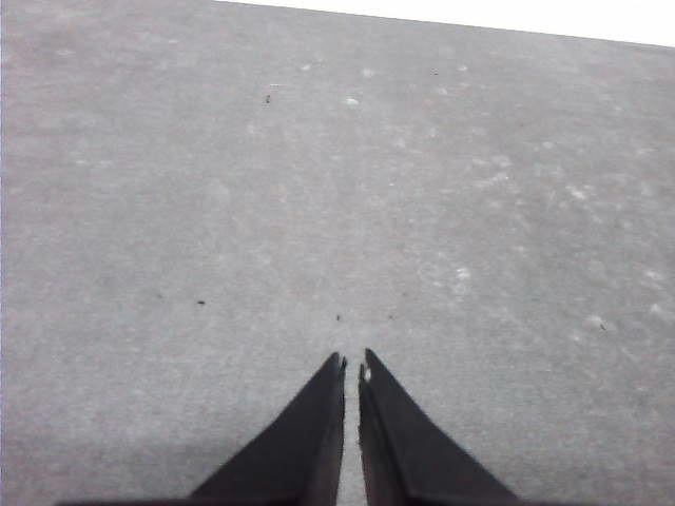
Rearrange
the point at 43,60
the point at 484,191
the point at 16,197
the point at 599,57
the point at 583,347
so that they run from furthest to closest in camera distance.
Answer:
1. the point at 599,57
2. the point at 43,60
3. the point at 484,191
4. the point at 16,197
5. the point at 583,347

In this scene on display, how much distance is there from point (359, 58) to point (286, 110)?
6.27 inches

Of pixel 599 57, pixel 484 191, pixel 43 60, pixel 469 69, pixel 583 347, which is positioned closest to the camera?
pixel 583 347

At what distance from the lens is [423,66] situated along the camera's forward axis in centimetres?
54.8

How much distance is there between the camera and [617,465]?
0.213 m

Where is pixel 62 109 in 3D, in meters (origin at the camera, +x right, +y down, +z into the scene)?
(-0.237, -0.118, 0.396)

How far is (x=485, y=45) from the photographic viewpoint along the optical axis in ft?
2.041

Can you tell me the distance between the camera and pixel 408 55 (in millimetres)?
570

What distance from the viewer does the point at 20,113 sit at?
0.385 meters

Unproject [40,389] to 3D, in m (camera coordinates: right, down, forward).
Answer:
(-0.137, 0.061, 0.212)

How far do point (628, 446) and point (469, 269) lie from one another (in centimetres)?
12.3

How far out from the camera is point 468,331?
0.859 ft

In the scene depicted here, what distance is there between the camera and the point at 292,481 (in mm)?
72

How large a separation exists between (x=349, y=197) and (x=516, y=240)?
0.119 metres

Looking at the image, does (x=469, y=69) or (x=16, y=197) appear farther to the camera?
(x=469, y=69)

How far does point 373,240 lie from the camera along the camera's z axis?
1.021 feet

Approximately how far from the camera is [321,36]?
588 millimetres

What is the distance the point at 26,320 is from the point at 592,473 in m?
0.274

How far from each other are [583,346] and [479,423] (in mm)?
84

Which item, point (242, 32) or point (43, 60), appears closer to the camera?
point (43, 60)

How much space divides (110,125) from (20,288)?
0.177 m

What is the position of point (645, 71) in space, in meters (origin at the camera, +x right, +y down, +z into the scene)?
(0.374, -0.230, 0.610)

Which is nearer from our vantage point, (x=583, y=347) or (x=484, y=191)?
(x=583, y=347)
